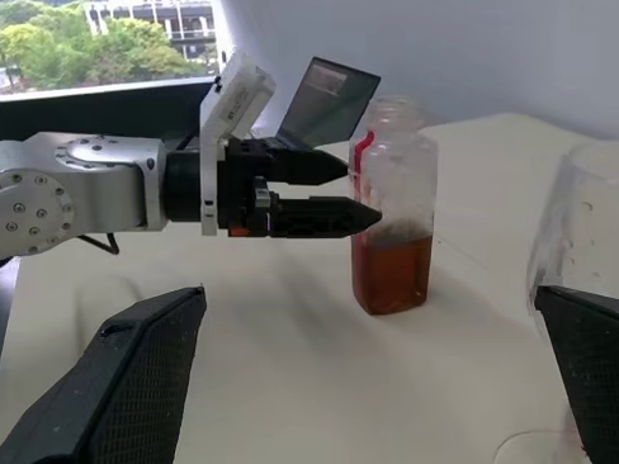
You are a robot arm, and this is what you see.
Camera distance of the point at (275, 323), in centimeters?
Its depth is about 36.3 centimeters.
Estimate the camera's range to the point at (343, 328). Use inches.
I'd say 14.1 inches.
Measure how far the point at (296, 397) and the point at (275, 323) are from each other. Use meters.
0.074 meters or so.
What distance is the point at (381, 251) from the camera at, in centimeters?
Roughly 35.1 centimeters.
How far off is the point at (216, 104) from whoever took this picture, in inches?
12.0 inches.
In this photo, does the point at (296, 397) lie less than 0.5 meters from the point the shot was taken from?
yes
